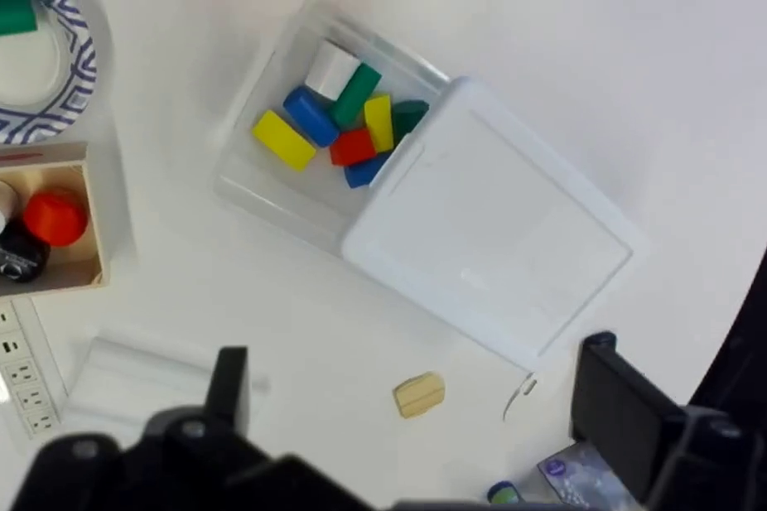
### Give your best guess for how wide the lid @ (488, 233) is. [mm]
Just about 208mm.

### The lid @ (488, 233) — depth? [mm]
652mm.

